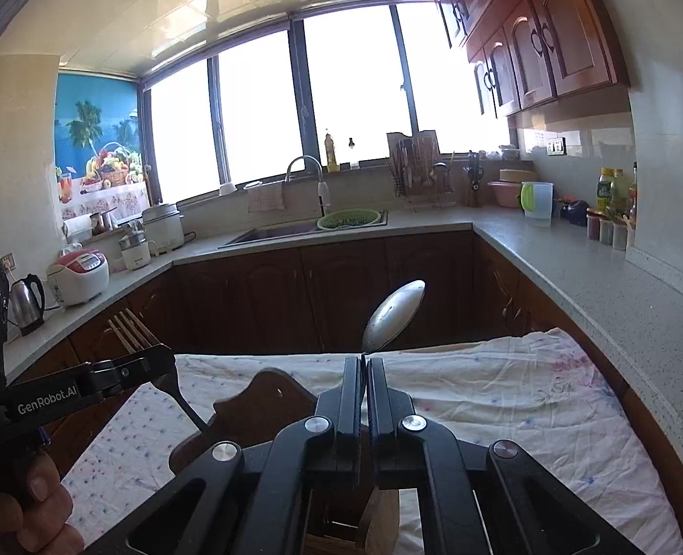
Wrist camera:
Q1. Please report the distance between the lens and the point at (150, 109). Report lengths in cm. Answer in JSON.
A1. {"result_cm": 177}

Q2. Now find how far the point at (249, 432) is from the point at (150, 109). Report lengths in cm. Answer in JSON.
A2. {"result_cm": 264}

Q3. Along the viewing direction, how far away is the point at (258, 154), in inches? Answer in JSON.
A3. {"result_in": 73}

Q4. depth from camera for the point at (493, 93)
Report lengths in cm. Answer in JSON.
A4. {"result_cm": 112}

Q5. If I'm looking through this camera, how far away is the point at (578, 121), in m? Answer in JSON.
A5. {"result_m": 0.84}

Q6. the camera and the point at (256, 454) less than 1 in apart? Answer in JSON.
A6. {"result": false}

